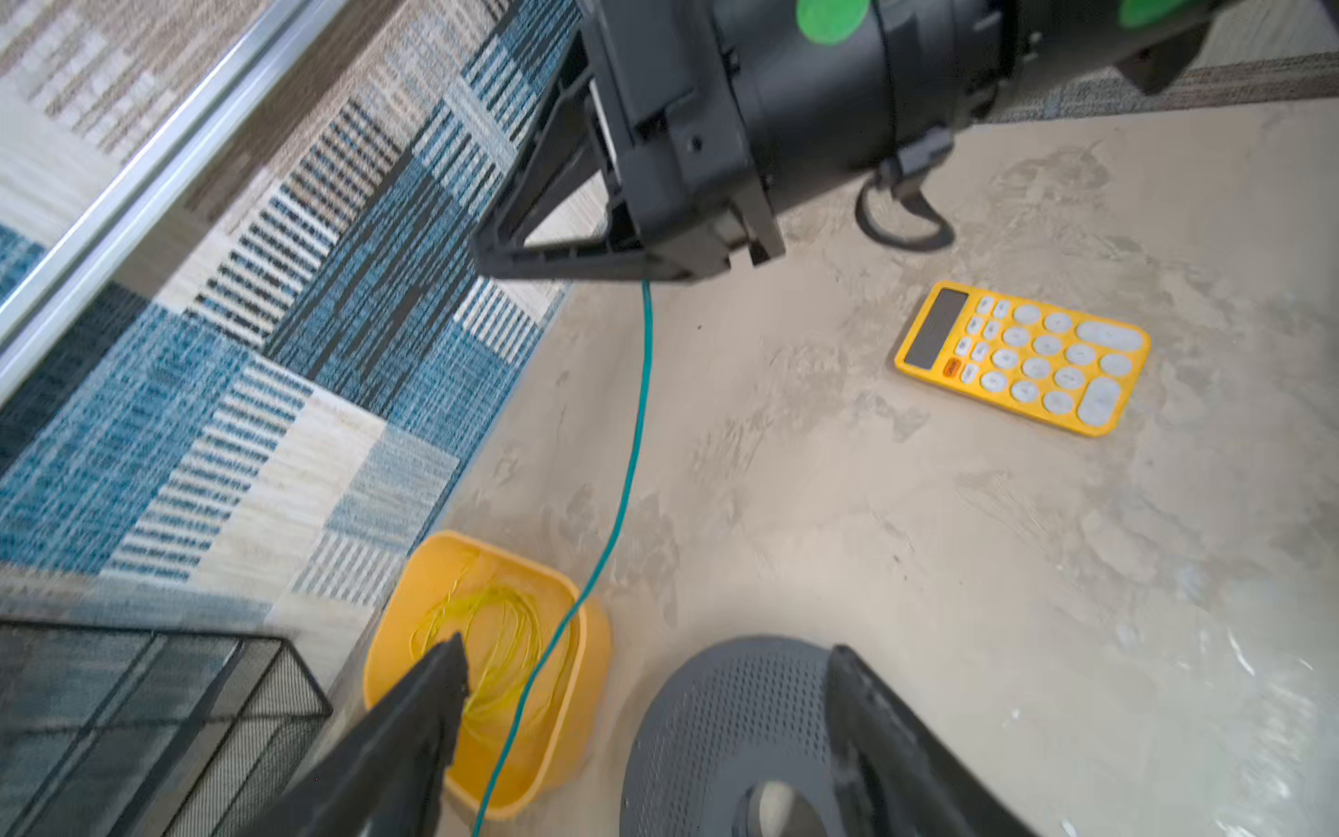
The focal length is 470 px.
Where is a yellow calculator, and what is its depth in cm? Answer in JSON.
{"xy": [1053, 361], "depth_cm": 34.3}
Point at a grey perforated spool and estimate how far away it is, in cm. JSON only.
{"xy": [732, 730], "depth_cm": 29.0}
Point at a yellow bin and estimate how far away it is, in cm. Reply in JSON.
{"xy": [551, 745], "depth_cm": 34.1}
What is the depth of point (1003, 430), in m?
0.35
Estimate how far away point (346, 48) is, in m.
0.45
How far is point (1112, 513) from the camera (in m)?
0.30
